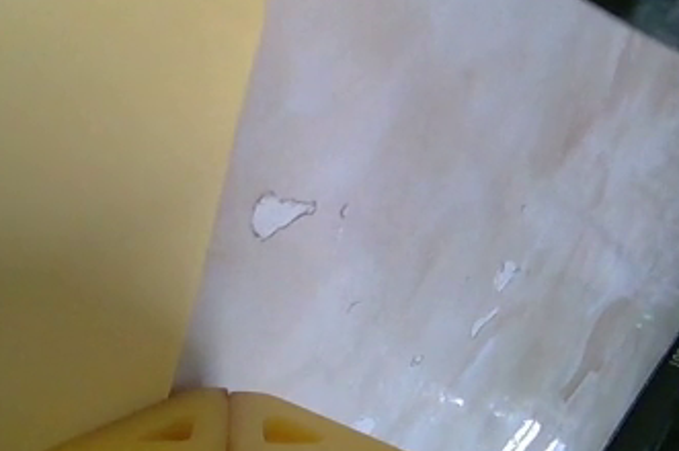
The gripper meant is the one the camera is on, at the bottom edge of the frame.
Operator: Work out how far the paper sheet at column 29, row 52 is from the camera's viewpoint.
Robot: That's 62 mm.
Operator: Where's the paper sheet at column 29, row 52 relative to the claw, left or right?
Robot: Going by the photo, left.
